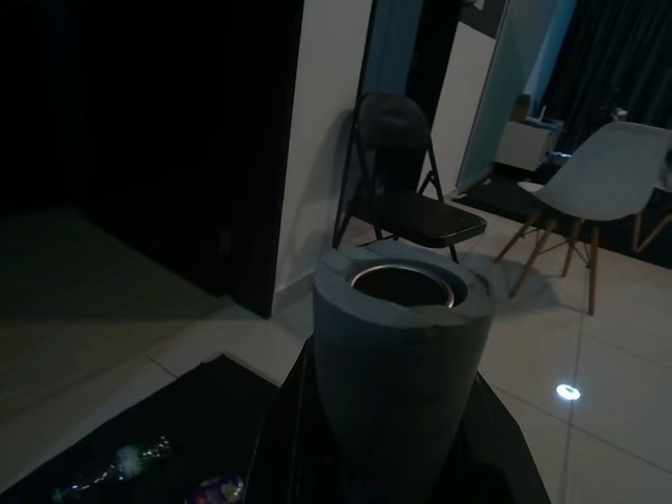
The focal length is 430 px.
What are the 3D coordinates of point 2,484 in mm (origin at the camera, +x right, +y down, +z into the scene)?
(-574, 402, 726)

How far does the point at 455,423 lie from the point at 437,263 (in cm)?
2.7

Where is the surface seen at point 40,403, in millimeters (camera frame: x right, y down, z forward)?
(-627, 325, 888)

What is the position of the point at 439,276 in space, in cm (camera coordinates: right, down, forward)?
(1.8, 0.5, 7.4)

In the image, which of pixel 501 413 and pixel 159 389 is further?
pixel 159 389

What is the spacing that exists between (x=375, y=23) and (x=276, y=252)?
0.712 m

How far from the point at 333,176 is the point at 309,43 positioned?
1.381 feet

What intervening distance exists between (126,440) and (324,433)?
93.1 cm

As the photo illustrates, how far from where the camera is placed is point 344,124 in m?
1.244

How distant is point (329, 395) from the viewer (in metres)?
0.066

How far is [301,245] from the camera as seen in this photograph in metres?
1.310

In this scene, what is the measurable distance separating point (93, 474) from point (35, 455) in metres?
0.140

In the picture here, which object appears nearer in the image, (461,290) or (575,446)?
(461,290)

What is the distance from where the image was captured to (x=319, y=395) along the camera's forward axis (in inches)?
2.66

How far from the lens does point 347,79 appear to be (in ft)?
3.791

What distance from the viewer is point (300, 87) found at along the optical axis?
1.012 m

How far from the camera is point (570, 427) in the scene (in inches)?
42.62

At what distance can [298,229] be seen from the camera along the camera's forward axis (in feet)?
4.116

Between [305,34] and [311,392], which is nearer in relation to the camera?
[311,392]

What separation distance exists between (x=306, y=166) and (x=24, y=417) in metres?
0.847

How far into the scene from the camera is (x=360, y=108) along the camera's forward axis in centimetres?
117.1
